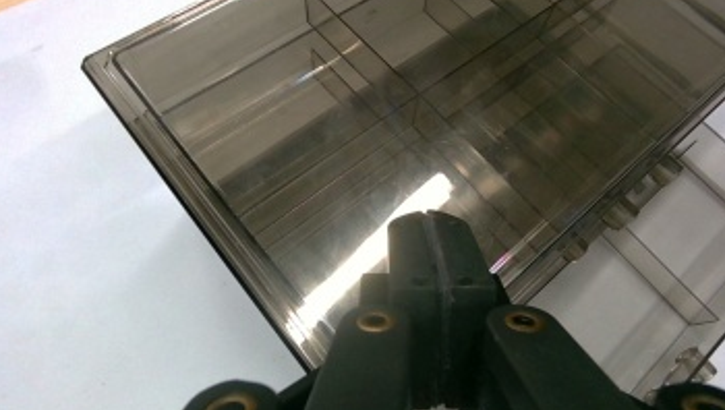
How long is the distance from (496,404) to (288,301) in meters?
0.06

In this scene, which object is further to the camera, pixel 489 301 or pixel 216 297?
pixel 216 297

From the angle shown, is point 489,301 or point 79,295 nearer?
point 489,301

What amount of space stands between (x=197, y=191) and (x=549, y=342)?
9.4 centimetres

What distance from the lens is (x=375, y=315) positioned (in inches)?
2.87

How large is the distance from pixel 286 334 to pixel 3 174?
0.685 ft

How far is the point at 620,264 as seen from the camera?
8.82 inches

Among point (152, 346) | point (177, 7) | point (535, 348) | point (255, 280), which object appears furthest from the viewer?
point (177, 7)

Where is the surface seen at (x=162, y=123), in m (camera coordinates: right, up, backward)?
(-0.057, 0.023, -0.131)

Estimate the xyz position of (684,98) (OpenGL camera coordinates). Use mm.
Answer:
(102, 34, -138)

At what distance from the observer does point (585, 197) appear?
0.12 meters

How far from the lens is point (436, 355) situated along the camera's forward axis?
80 mm

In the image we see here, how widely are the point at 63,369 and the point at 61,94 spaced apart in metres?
0.15

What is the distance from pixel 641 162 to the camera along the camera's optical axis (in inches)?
4.98

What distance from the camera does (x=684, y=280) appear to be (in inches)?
8.73

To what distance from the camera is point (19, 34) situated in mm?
265

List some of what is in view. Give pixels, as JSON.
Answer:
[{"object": "lid", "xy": [357, 129]}]

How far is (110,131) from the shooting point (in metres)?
0.24
